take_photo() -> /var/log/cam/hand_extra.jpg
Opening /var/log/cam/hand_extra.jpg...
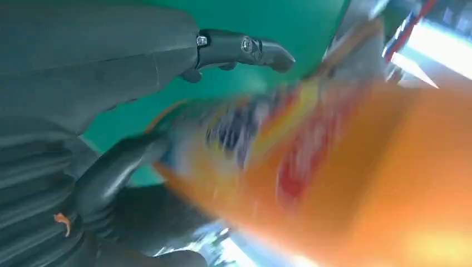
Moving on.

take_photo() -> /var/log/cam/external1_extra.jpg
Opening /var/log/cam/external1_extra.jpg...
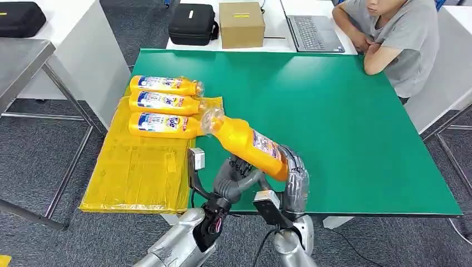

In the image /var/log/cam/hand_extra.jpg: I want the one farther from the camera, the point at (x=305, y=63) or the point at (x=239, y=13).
The point at (x=305, y=63)
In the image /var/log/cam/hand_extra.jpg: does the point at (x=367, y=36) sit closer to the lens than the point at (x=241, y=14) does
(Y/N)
N
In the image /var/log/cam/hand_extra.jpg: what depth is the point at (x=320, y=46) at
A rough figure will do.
0.78 m
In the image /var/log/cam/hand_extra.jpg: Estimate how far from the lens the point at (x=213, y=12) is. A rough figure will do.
0.34 m
